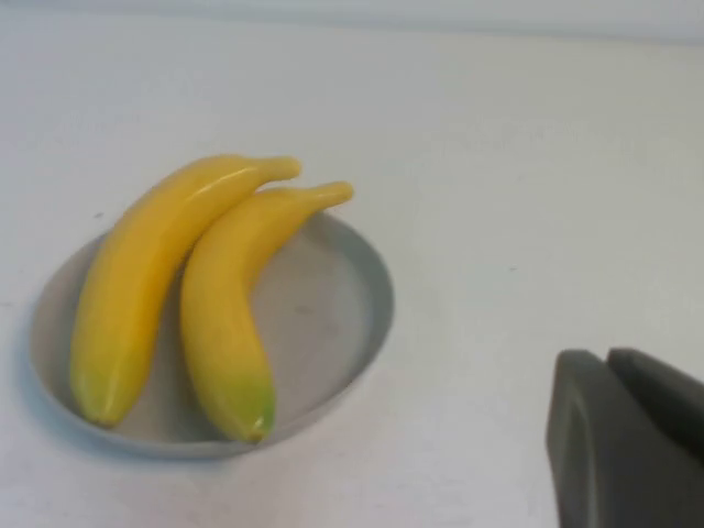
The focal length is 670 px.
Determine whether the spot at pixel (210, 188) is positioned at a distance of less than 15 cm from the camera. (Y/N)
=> N
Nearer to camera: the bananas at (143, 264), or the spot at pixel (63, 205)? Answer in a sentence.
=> The nearer one is the bananas at (143, 264).
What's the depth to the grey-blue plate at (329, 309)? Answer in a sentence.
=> It's 37.5 cm away.
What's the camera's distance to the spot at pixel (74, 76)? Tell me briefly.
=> About 56.6 cm.
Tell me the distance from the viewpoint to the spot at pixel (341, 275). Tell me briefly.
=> About 39.5 cm from the camera.
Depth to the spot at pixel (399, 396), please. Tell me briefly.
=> Around 33.6 cm.
